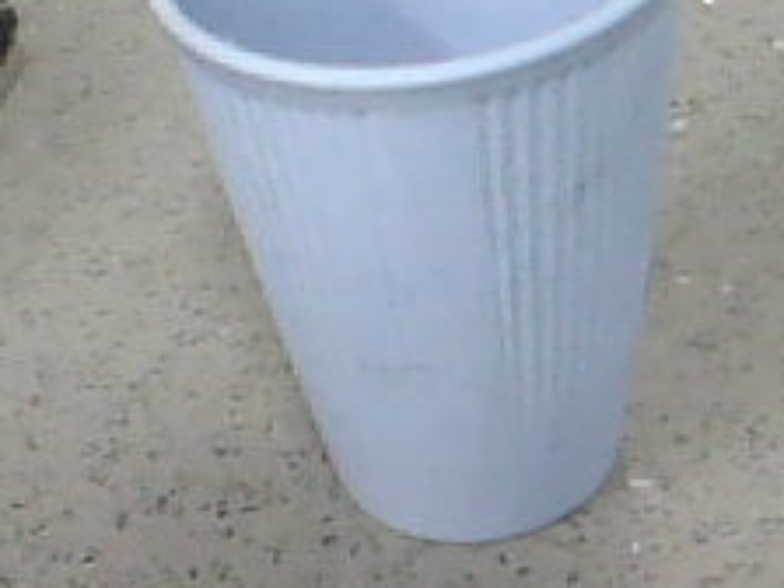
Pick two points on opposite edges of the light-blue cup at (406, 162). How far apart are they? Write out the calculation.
Actual size ≈ 7.1 cm
Edge pixels: (207, 135), (657, 196)
Size in the image = sqrt((657 - 207)^2 + (196 - 135)^2) = 454 px
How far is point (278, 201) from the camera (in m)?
0.26
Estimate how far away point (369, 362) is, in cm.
28.0
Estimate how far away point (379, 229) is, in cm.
25.5
